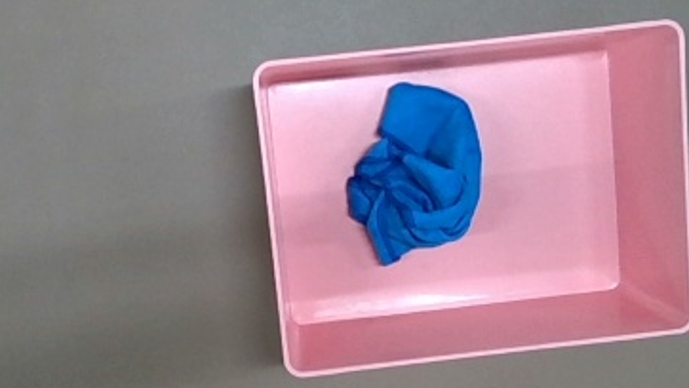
What's the overall length of the blue cloth at pixel (415,183)? -> Roughly 153 millimeters.
I need the width of the blue cloth at pixel (415,183). -> Roughly 99 millimeters.
Estimate how far from the lens the pink bin at pixel (573,255) is. -> Roughly 652 millimeters.
Please tell me the depth of the blue cloth at pixel (415,183) as seen from the camera. -> Roughly 598 millimeters.
